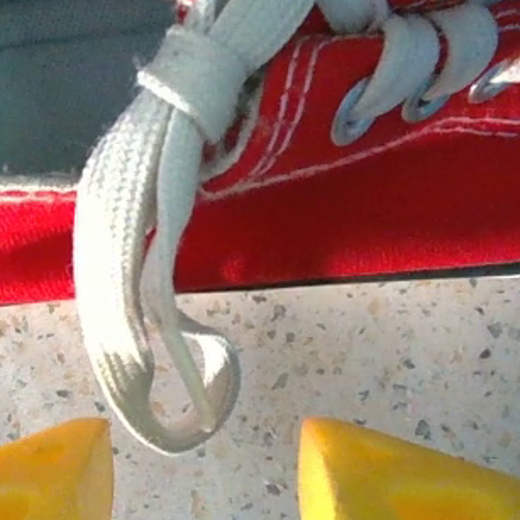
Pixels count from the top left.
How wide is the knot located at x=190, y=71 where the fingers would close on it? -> 0.010m
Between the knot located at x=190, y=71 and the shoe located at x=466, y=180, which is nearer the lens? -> The knot
